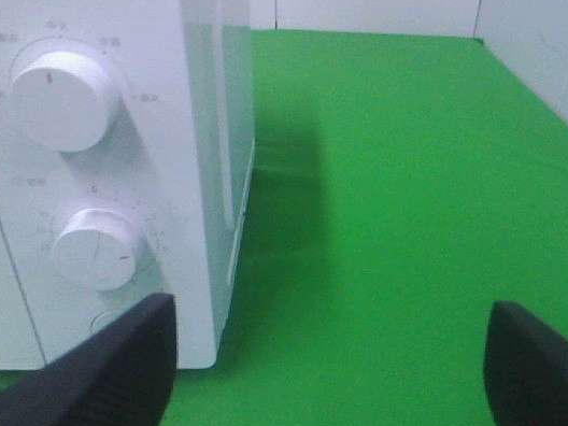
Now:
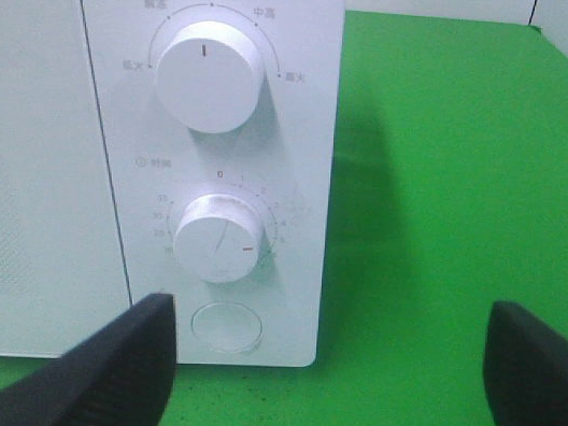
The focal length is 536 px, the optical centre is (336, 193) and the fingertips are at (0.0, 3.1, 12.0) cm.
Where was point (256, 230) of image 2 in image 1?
[131, 240]
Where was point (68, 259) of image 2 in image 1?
out of view
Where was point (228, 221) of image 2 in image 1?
[100, 233]
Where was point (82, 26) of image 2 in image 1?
out of view
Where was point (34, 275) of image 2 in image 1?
out of view
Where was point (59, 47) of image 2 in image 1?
out of view
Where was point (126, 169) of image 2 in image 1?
[5, 189]
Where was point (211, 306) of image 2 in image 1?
[107, 313]
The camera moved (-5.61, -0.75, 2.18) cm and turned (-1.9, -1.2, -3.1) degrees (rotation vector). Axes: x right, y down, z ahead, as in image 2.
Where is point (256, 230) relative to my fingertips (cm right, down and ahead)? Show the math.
Match in image 1: (131, 240)
Lens distortion: small
With the camera's turn undone = (131, 240) rotated by (1.9, 1.2, 3.1) degrees = (142, 211)
Disparity in x = 142 - 256 = -114 px
Pixels from centre = 142 - 336 = -194 px
Depth = (focal length × move right - pixels from centre × move ahead) / disparity = (536 × (-5.61) - (-194) × 2.18) / (-114) = (-3006.96 - (-422.92)) / (-114) = -2584.04 / (-114) = 22.7 cm
Right of the camera = (x - centre x) × depth / focal length = (256 - 336) × 22.7 / 536 = -3.4 cm
Down from the camera = (y - centre y) × depth / focal length = (230 - 193) × 22.7 / 536 = 1.6 cm
Offset = (right, down, depth) - fingertips = (-3.4, 1.6, 22.7) - (0.0, 3.1, 12.0) = (-3.4, -1.5, 10.7) cm
Is that point where the fingertips would close? no
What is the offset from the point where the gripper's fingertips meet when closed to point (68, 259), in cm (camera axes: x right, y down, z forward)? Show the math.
Match in image 1: out of view, so can't triangulate
Estimated depth ≈ 25.5 cm
Right of the camera ≈ -12.6 cm
Down from the camera ≈ 3.1 cm
Offset = (right, down, depth) - fingertips = (-12.6, 3.1, 25.5) - (0.0, 3.1, 12.0) = (-12.6, 0.0, 13.5) cm
Is that point where the fingertips would close? no
